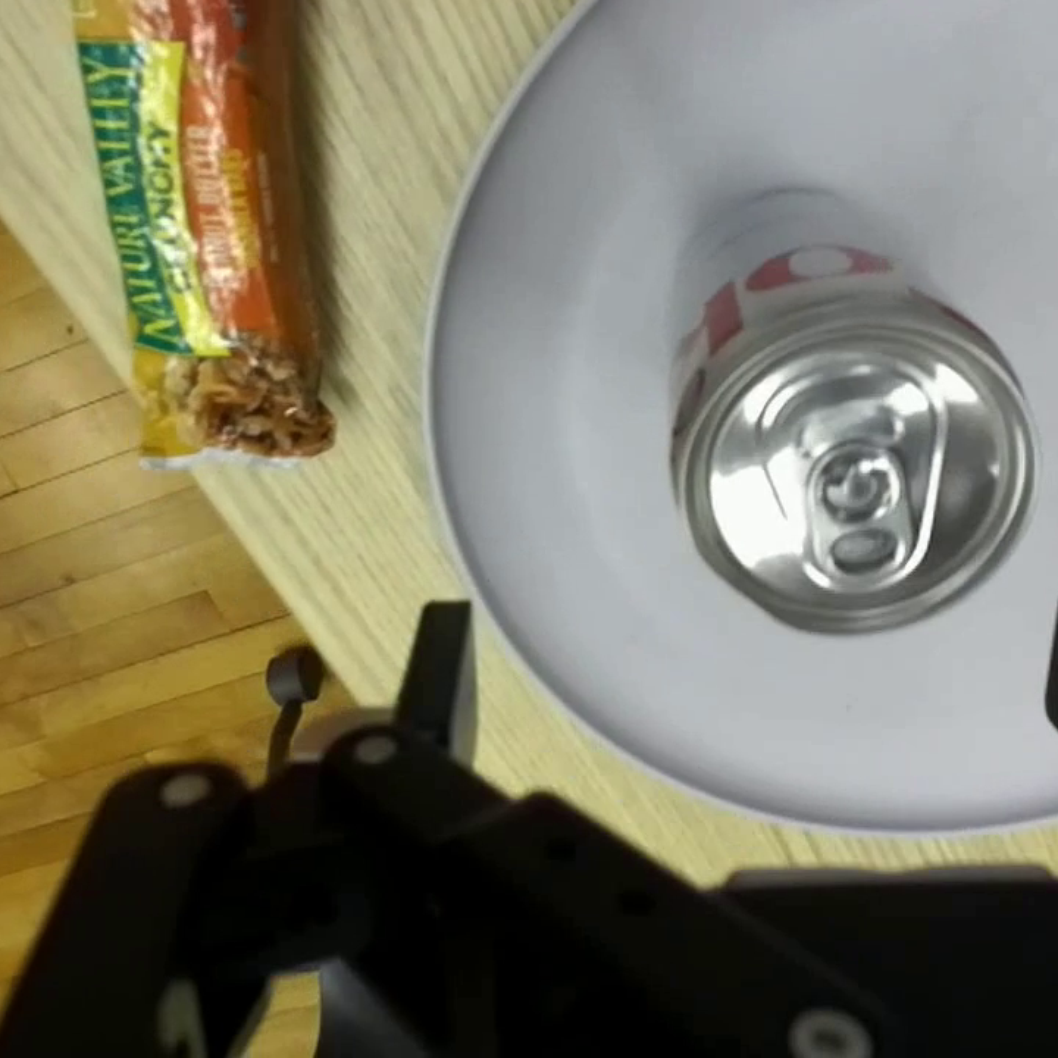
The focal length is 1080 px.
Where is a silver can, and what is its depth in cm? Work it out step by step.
Position in the image: (850, 428)
Edge pixels: (702, 553), (941, 302)
Size in the image = sqrt((941 - 702)^2 + (553 - 302)^2) = 347 px
Real size ≈ 5.2 cm
Distance = focal length * real size / size in the image = 1080 * 5.2 / 347 = 16.2 cm
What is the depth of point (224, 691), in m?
1.285
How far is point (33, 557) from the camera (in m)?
1.218
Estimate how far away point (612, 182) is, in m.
0.247
